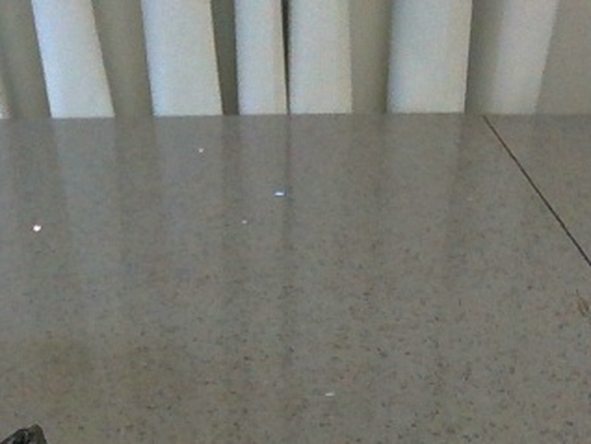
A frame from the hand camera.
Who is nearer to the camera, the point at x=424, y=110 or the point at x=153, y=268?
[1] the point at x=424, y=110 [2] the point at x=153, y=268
2
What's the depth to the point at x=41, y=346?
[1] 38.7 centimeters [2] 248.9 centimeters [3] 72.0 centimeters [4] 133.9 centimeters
1
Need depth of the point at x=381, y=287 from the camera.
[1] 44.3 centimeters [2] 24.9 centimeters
1
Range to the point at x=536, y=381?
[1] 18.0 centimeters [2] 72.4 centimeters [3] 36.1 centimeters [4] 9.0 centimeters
3
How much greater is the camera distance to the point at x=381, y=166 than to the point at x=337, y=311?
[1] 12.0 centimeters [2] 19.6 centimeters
2
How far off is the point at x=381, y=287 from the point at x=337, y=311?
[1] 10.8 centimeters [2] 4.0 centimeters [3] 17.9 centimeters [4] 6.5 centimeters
2
